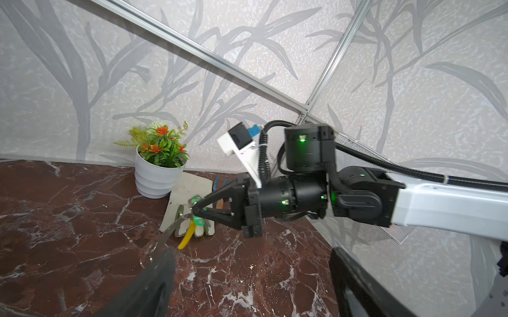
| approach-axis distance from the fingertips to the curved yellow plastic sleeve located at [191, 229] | 23.3 cm. |
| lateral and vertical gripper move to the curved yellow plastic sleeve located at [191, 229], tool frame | Left 13.6 cm / down 22.8 cm. |
